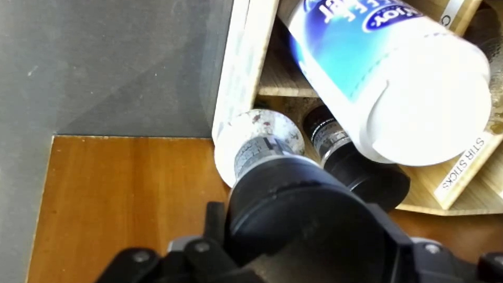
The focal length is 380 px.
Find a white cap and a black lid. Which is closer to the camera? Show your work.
White cap: pixel (425, 120), depth ≈ 20.2 cm
Black lid: pixel (376, 180), depth ≈ 29.9 cm
Depths: 20.2 < 29.9
Closer to the camera: white cap
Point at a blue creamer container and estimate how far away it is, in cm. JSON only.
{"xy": [397, 75], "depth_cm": 19.5}
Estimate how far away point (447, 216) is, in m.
0.38
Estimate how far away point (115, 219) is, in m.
0.32
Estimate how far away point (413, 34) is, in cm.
19.9
